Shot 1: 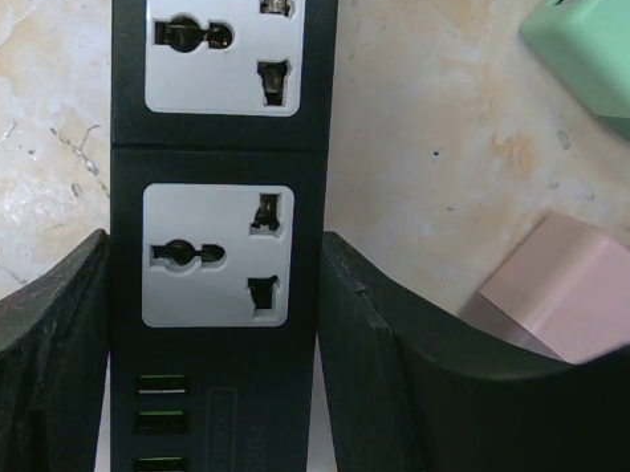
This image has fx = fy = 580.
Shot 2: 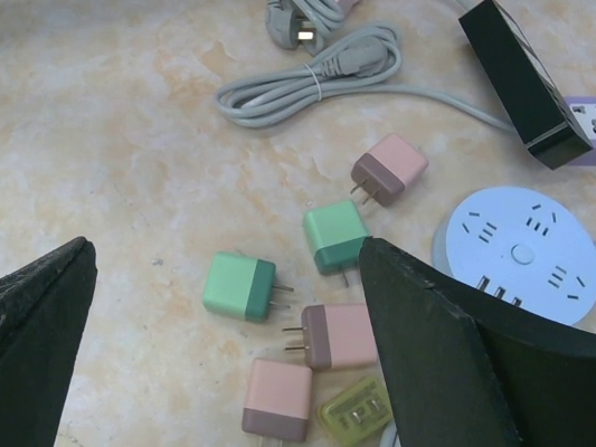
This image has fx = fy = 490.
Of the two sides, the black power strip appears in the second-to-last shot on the left.
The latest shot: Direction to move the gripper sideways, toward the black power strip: right.
